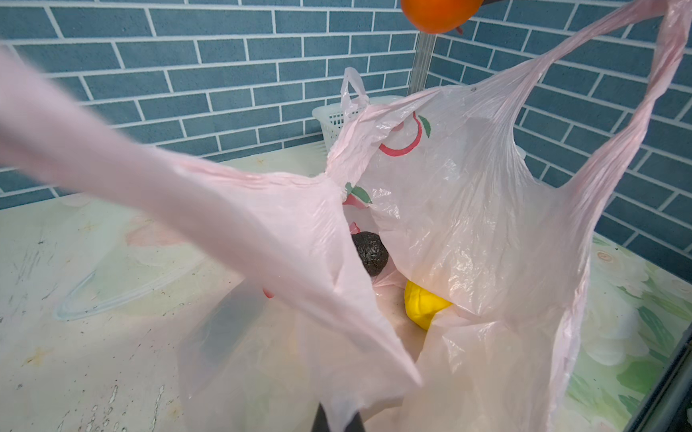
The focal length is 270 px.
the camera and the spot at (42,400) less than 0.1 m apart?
no
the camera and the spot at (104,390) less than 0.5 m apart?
yes
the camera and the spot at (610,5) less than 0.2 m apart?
no
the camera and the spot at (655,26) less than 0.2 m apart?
no
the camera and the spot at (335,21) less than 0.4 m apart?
no
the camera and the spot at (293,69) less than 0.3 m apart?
no
